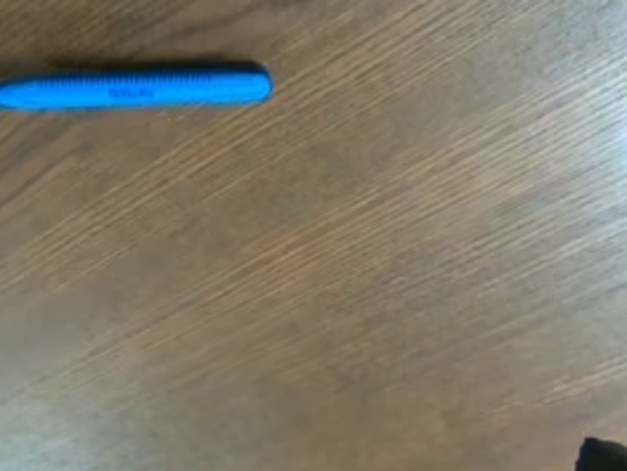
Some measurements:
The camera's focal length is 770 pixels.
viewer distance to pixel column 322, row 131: 27.2 centimeters.
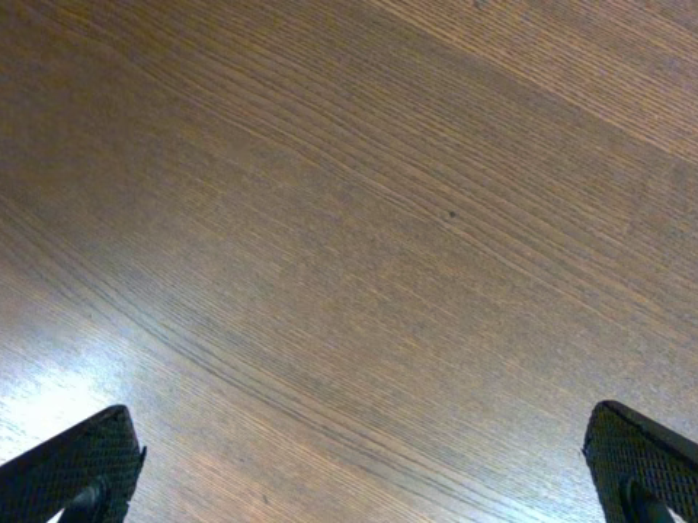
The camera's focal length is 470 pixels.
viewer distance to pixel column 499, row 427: 30.5 centimeters.
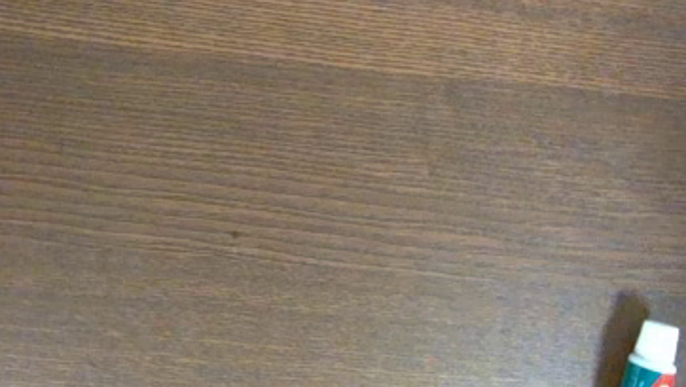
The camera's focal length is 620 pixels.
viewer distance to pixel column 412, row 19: 33.0 centimeters.
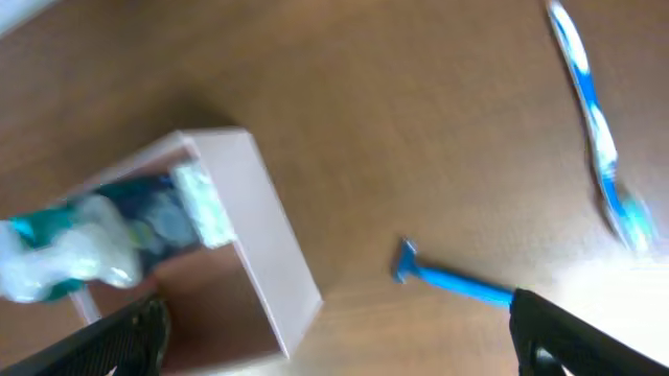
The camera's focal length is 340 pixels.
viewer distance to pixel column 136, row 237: 28.6 centimeters.
